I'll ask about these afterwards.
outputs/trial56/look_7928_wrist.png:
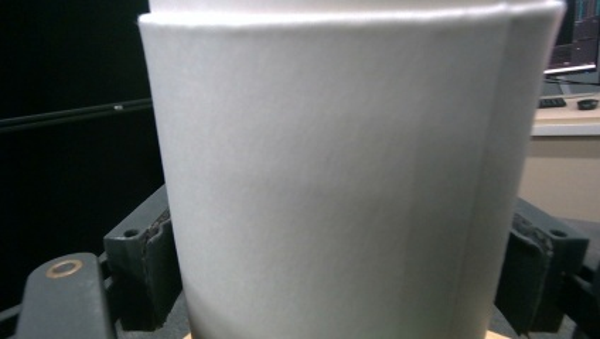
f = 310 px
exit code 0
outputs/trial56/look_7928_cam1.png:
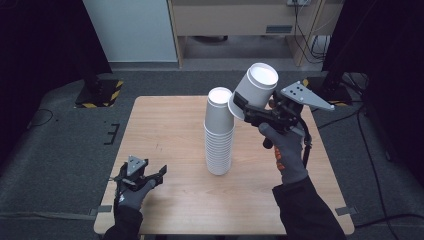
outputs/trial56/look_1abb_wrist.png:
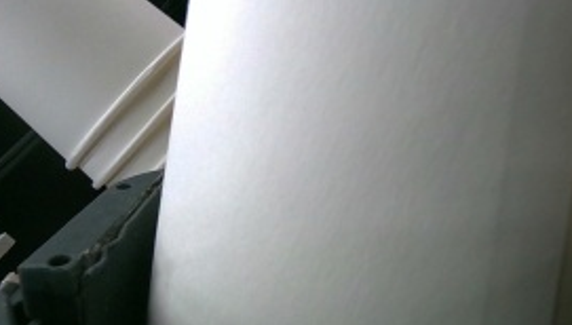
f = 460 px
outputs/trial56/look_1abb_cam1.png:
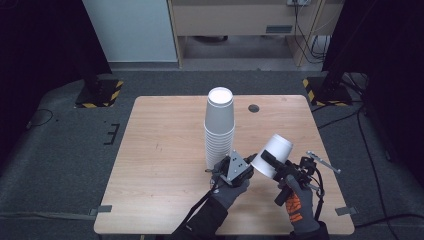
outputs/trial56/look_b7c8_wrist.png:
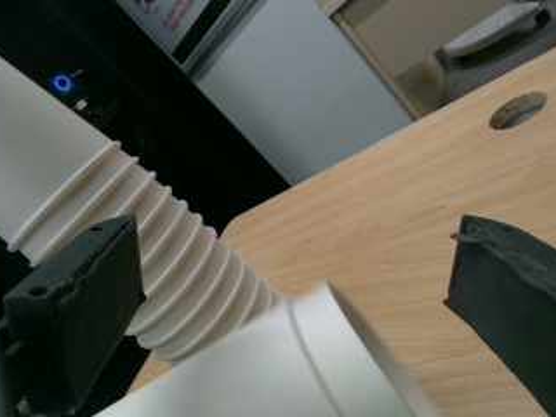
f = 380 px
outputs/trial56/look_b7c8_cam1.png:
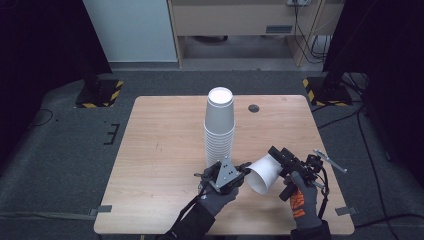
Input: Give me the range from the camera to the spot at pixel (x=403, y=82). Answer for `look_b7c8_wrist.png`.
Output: 163 cm
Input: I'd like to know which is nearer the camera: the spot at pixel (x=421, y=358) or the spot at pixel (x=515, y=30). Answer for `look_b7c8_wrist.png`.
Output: the spot at pixel (x=421, y=358)
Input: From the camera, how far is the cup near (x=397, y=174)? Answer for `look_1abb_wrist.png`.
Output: 5 cm
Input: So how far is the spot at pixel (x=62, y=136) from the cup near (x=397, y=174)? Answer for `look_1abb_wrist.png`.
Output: 19 cm
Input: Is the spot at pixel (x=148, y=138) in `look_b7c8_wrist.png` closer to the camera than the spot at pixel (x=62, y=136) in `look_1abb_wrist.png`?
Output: nope
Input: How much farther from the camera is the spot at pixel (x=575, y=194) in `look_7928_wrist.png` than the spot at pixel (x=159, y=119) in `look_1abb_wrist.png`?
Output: 101 cm
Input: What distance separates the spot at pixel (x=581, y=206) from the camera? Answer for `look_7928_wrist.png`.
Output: 120 cm
